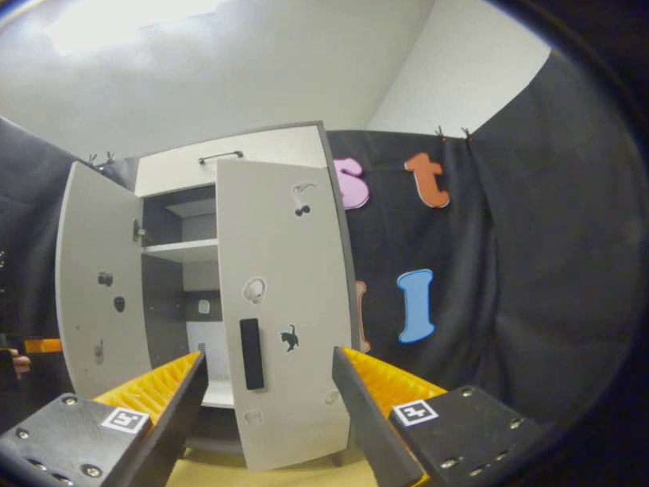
[request] Is the shelf located at (179, 251) further back in the scene than the cabinet located at (229, 304)? True or false?
[reply] true
[request] Is point (335, 262) further back in the scene than point (370, 79)? True or false?
[reply] false
[request] Is point (283, 97) further back in the scene than point (321, 262)? True or false?
[reply] true
[request] Is point (275, 333) further back in the scene than point (372, 71)? True or false?
[reply] false
[request] How far away does point (134, 147) sit from the point where this was shot? Use meters. No need to be exact. Reply in plain English.
[reply] 1.79 m, roughly.
